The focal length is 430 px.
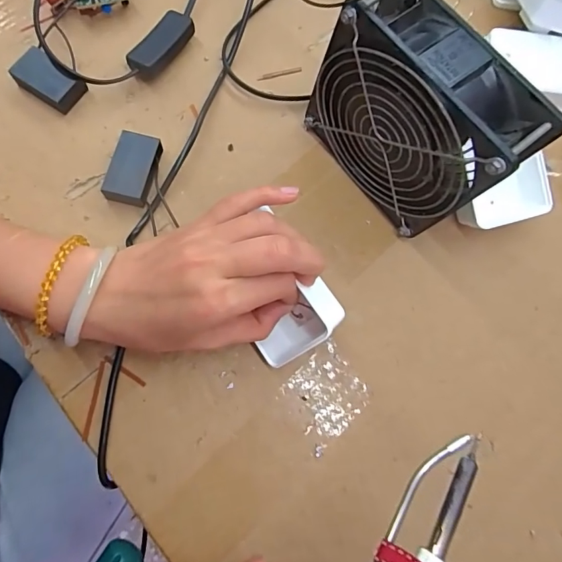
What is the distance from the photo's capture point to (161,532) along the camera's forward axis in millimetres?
265

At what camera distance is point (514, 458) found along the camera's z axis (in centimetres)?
30.4

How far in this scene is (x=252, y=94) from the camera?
1.054ft

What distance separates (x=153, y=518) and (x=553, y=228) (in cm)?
33.0

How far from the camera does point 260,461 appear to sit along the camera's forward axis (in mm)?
279

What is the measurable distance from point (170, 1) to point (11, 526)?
1.481ft

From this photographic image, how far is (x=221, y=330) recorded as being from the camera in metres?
0.25

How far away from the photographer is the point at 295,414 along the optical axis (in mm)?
287

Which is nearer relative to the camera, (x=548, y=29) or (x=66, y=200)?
(x=66, y=200)

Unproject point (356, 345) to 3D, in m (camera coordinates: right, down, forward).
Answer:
(0.048, 0.040, 0.301)

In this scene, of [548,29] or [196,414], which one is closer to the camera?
[196,414]

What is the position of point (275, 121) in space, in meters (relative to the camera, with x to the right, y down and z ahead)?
(-0.005, -0.124, 0.323)

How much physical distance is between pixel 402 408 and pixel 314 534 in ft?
0.30

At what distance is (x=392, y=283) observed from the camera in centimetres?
31.2

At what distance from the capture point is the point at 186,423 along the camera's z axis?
10.92 inches

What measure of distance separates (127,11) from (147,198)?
171 mm

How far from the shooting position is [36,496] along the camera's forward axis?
0.36 m

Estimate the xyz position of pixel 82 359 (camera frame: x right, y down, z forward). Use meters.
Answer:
(-0.128, 0.050, 0.274)

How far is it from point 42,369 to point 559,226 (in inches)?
14.59

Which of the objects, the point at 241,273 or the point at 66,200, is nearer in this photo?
the point at 241,273

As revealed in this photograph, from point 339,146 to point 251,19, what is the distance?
141 millimetres

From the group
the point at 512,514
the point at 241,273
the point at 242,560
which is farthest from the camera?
the point at 512,514

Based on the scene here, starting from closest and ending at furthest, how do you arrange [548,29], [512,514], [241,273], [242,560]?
[241,273] < [242,560] < [512,514] < [548,29]
